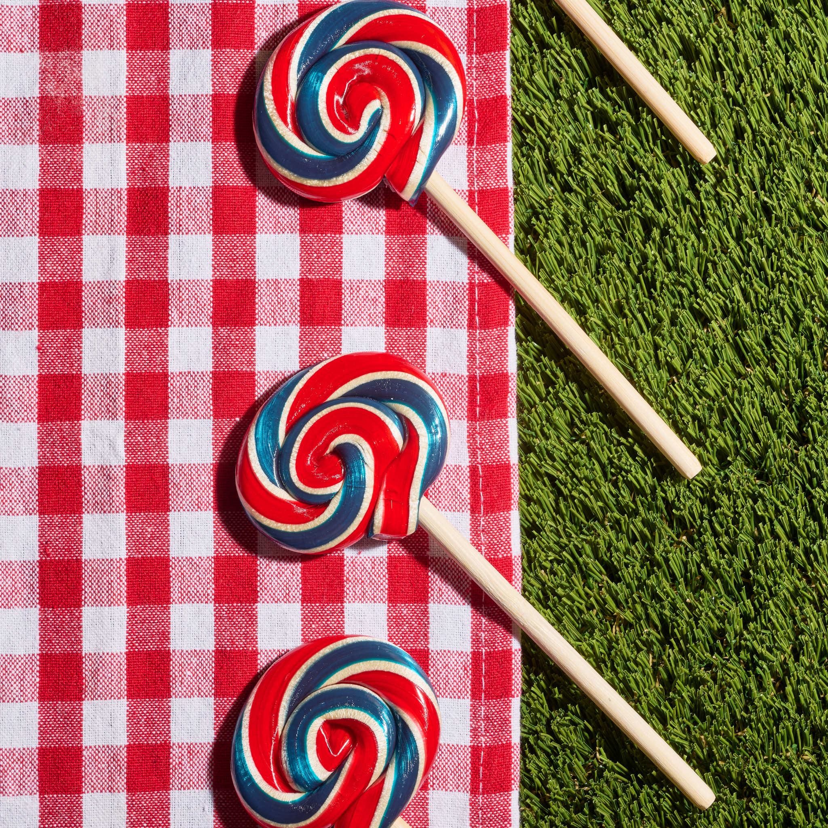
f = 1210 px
The wooden lollipop stick seen at x=566, y=659 has a depth from the camera of 31.8 centimetres.
The z-distance from the camera to the lollipop seen at x=378, y=488 is 30.5 centimetres.
The z-distance from the camera to point x=397, y=589 is 32.8 centimetres.
The picture puts point x=644, y=455 at a depth of 33.7 centimetres.
The depth of point x=489, y=315 is 33.1 centimetres.
The camera sees point x=352, y=336 at a depth of 32.9 centimetres.
